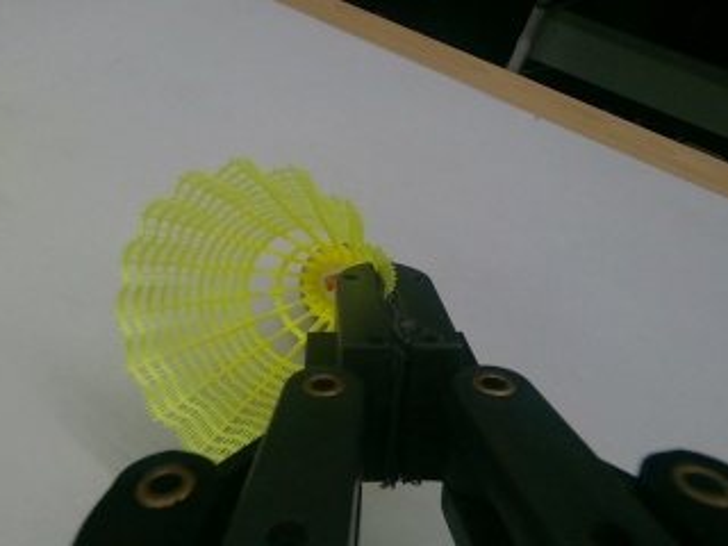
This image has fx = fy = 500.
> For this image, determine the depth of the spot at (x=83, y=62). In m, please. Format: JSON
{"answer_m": 0.237}
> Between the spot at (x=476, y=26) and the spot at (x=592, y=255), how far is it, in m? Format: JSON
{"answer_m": 1.491}
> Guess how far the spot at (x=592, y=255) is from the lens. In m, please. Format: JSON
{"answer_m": 0.222}
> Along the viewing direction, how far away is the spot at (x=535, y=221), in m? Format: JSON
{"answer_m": 0.230}
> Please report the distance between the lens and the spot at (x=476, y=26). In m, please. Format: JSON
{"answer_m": 1.498}
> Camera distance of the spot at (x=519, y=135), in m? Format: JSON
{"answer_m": 0.280}
